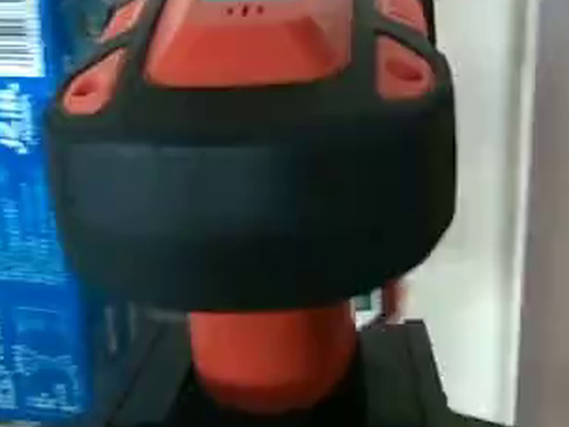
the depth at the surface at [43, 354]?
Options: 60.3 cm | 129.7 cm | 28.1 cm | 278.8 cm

28.1 cm

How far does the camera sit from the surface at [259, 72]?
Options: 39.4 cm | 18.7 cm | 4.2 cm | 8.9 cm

8.9 cm

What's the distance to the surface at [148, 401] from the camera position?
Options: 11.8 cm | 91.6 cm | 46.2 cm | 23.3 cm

11.8 cm

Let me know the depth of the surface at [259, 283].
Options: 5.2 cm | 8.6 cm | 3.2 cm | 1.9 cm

8.6 cm

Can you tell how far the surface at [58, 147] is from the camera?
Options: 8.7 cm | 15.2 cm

8.7 cm

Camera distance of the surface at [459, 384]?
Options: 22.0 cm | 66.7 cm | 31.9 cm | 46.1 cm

31.9 cm

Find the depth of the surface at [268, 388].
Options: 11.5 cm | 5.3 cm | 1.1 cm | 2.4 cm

11.5 cm

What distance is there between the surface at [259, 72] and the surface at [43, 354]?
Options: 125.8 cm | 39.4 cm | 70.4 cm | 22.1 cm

22.1 cm

